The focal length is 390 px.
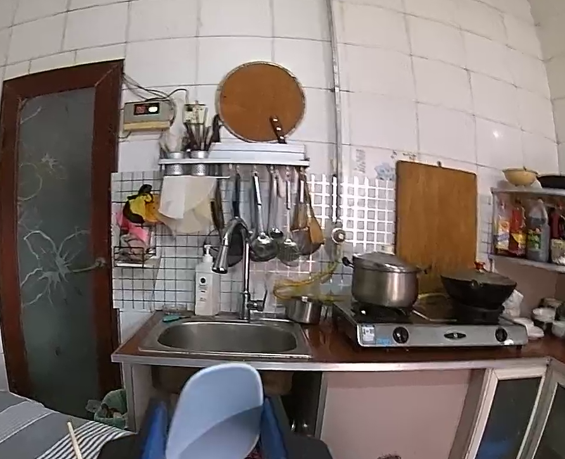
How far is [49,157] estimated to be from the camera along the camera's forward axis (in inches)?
60.63

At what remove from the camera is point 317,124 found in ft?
5.37

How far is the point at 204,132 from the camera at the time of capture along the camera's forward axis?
5.109ft

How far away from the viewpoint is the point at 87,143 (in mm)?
1550

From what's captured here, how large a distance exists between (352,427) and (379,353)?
0.819 feet

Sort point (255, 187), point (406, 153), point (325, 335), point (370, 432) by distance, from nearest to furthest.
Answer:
point (370, 432) → point (325, 335) → point (255, 187) → point (406, 153)

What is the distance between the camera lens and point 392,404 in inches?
44.41

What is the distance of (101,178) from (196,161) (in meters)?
0.45

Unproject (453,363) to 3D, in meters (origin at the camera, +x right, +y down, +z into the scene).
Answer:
(0.549, 0.385, 1.085)

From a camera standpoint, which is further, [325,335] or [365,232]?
[365,232]

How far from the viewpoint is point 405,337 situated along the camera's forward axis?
45.15 inches

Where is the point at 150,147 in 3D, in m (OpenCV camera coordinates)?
(-0.541, -0.364, 1.564)

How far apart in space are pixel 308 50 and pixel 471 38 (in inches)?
36.84

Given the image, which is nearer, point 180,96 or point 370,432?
point 370,432

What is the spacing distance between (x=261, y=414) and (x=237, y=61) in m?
1.70

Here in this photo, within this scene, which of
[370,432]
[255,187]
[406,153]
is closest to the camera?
[370,432]

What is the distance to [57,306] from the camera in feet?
5.08

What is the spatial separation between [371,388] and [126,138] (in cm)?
136.2

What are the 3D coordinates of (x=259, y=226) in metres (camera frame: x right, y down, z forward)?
(-0.090, -0.012, 1.525)

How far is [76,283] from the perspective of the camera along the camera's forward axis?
1553mm

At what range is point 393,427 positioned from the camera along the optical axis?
3.731 ft

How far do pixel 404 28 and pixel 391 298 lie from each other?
52.32 inches
